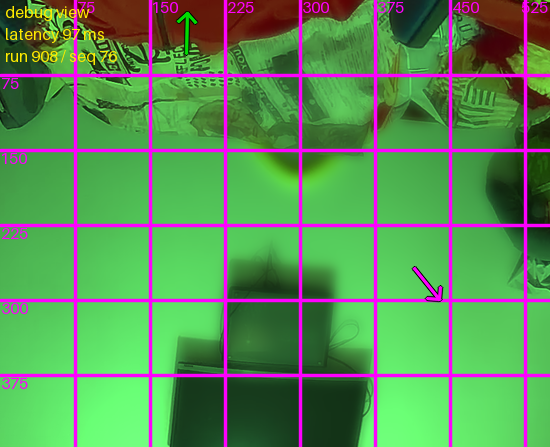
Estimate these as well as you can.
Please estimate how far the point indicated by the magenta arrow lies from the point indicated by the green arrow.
Approximately 154 centimetres

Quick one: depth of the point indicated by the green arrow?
Approximately 58 centimetres

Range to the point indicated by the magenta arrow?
Approximately 173 centimetres

